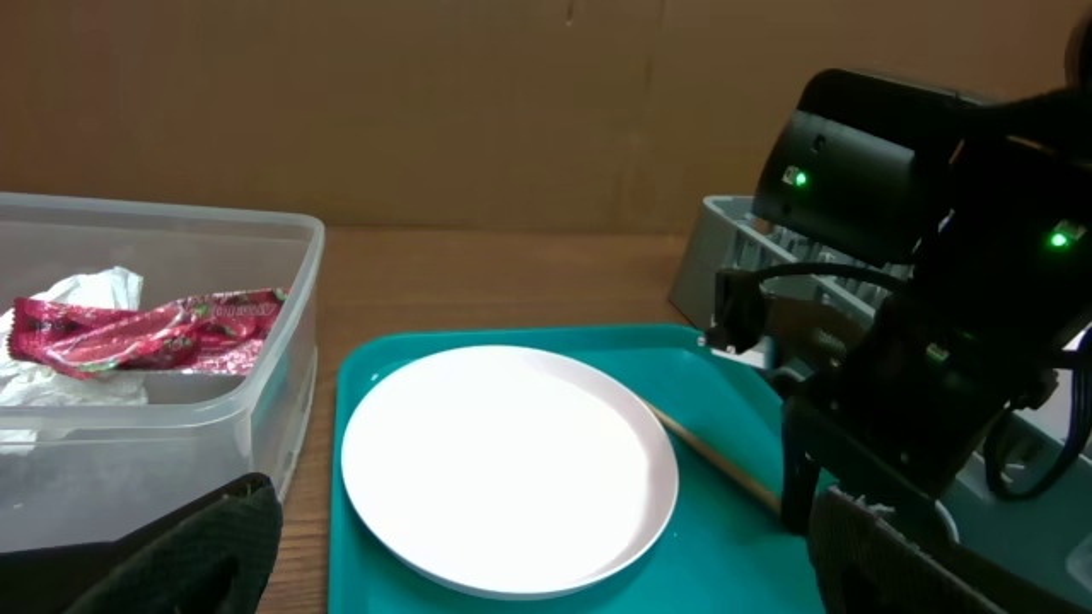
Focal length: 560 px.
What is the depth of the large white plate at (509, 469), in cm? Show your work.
Actual size ≈ 18.4 cm
Opposite edges: (342, 472), (676, 472)
Apparent size = 676 - 342 = 334 px
Distance = focal length × actual size / apparent size = 560 × 18.4 / 334 = 30.9 cm
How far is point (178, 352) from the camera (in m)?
0.302
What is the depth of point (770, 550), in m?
0.302
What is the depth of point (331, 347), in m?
0.406
